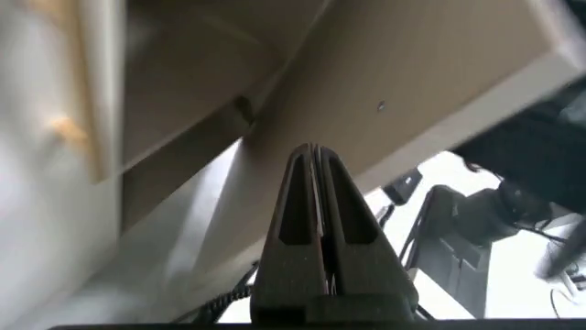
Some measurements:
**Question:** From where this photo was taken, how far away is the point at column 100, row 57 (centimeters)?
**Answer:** Looks like 13.0 cm.

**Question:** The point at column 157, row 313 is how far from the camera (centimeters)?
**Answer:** Maybe 61.2 cm.

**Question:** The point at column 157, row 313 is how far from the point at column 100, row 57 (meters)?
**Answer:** Estimated: 0.625 m.

